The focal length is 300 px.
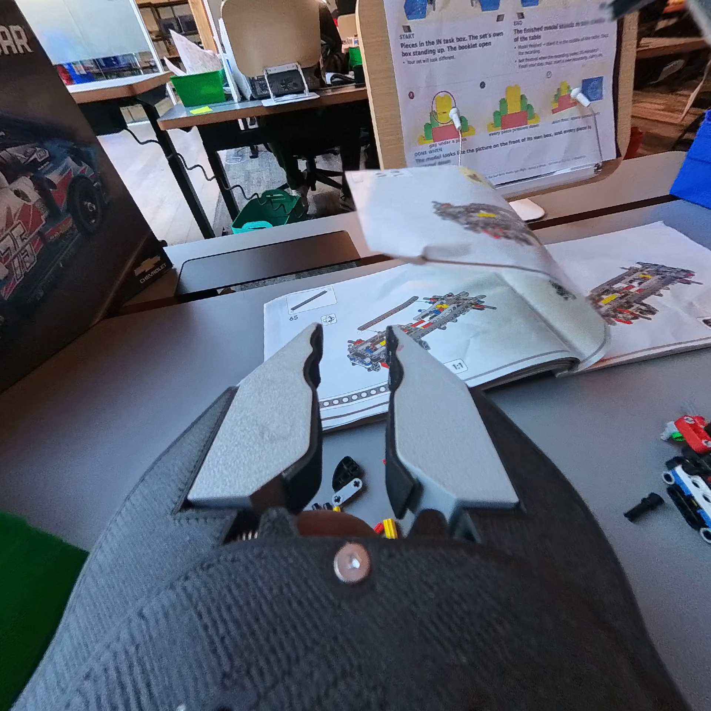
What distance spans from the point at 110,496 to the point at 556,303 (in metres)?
0.409

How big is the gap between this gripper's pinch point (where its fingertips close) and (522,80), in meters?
0.395

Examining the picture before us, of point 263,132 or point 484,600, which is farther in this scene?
point 263,132

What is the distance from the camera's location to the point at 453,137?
1.097 ft

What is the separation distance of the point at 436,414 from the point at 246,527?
0.178 ft

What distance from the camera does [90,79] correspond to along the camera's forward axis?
16.018 ft

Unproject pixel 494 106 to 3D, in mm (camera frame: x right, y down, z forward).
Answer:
(157, -281, 336)

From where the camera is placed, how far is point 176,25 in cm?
497.3

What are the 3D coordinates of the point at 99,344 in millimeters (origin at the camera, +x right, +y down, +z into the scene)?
(-291, -12, 339)

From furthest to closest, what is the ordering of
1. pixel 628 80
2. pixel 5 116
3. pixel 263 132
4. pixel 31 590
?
1. pixel 263 132
2. pixel 628 80
3. pixel 5 116
4. pixel 31 590

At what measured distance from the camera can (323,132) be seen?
1.402 meters

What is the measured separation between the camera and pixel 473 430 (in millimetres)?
79

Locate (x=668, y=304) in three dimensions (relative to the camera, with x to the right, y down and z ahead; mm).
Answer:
(313, -51, 299)

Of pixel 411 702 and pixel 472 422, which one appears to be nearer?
pixel 411 702

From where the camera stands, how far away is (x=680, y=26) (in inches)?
125.65

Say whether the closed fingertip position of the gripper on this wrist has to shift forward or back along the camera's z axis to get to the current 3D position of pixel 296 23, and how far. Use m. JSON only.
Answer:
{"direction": "forward", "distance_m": 0.959}

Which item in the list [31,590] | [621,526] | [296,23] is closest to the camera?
[31,590]

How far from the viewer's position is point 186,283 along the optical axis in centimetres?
41.4

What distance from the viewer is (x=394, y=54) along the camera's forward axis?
29.9 cm

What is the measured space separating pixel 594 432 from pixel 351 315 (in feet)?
0.758

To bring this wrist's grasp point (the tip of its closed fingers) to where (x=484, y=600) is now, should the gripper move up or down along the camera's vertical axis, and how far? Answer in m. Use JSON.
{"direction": "down", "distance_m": 0.053}

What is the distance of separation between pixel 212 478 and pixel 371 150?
2.349 meters

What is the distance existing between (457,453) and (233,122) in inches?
67.73

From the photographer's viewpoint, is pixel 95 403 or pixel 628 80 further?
pixel 628 80

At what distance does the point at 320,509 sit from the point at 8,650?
14.9 centimetres

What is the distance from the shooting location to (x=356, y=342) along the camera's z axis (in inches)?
11.58

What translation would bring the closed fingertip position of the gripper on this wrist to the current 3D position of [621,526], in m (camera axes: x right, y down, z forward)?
(0.162, 0.119, 0.029)
